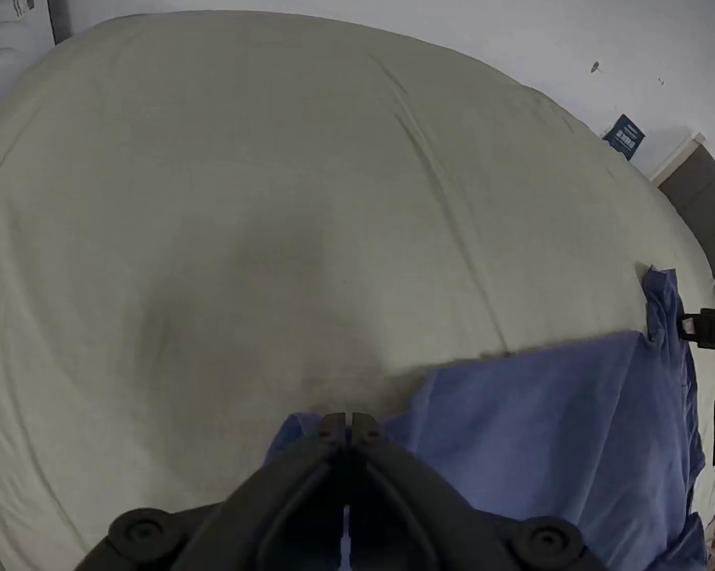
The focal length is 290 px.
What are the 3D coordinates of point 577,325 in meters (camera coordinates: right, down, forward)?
(0.182, 0.032, 0.195)

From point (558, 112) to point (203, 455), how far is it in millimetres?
929

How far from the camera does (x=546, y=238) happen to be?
0.767 feet

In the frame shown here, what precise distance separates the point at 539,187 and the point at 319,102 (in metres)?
0.253

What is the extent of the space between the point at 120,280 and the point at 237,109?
179 millimetres

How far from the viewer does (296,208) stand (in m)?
0.176

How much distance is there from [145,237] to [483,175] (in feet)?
0.917

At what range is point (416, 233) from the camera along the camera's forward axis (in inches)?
7.47

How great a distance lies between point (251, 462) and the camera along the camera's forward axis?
108 millimetres

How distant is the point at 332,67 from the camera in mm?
300

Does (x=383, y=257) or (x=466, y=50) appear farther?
(x=466, y=50)

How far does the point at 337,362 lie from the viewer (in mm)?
139

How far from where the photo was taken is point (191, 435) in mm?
106

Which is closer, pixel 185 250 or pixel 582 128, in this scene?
pixel 185 250

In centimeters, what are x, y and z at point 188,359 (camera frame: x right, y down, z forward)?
(-8.0, 3.5, 12.1)

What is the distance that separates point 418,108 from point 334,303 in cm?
26.3

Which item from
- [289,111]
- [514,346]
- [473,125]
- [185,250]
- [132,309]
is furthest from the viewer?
[473,125]

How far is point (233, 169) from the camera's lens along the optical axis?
179 mm

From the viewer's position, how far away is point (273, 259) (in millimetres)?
156

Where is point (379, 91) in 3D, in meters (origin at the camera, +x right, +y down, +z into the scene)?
(0.026, -0.225, 0.289)

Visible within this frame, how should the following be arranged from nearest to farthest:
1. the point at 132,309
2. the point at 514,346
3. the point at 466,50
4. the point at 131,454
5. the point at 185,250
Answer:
the point at 131,454
the point at 132,309
the point at 185,250
the point at 514,346
the point at 466,50

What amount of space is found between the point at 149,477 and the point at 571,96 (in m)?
1.149

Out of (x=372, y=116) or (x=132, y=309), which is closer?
(x=132, y=309)
